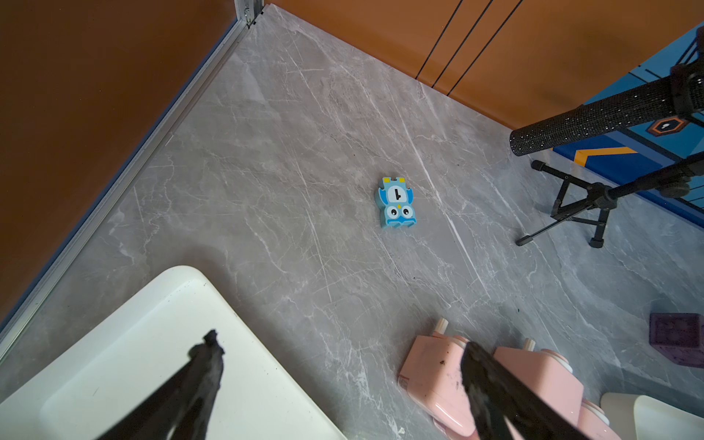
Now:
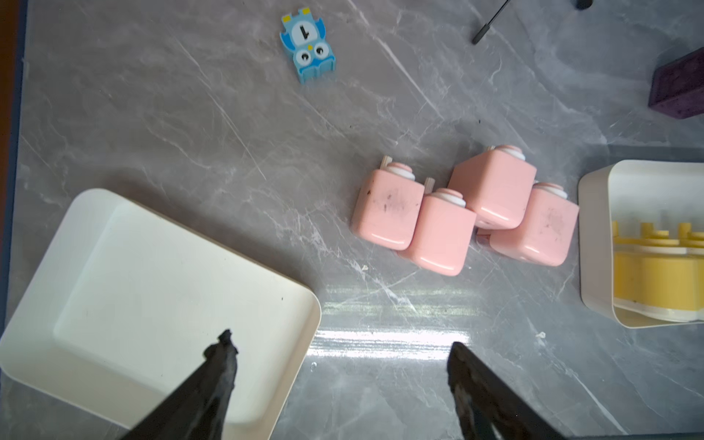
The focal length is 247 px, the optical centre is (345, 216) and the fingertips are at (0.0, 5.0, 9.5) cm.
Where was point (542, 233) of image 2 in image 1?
out of view
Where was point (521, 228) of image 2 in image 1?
out of view
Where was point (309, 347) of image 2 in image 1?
out of view
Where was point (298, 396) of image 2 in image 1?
out of view
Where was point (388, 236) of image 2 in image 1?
[455, 416]
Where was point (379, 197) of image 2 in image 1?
[453, 372]
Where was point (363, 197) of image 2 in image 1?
[433, 362]
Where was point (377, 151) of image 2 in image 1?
[431, 308]
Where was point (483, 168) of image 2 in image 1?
[539, 371]
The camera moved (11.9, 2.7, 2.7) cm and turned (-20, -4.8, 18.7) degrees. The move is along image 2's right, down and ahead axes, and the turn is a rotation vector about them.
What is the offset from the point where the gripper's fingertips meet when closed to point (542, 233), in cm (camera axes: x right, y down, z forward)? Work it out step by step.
Same point in image 1: out of view, so can't triangulate
Estimated depth ~ 23.9 cm
Right of the camera = (x - centre x) * depth / focal length = (542 - 345) * 23.9 / 247 = 19.1 cm
Down from the camera = (y - centre y) * depth / focal length = (233 - 216) * 23.9 / 247 = 1.6 cm
From the fingertips = (right, down, depth) - fingertips = (19.1, 1.6, 23.9) - (0.0, 5.0, 9.5) = (19.1, -3.4, 14.4) cm
If I closed now, would that point be between the fingertips? no
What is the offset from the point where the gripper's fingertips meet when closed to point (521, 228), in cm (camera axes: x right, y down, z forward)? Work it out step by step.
Same point in image 1: out of view, so can't triangulate
Estimated depth ~ 24.3 cm
Right of the camera ~ 17.5 cm
Down from the camera ~ 1.1 cm
From the fingertips = (right, down, depth) - fingertips = (17.5, 1.1, 24.3) - (0.0, 5.0, 9.5) = (17.5, -3.9, 14.8) cm
If I closed now, would that point be between the fingertips? no
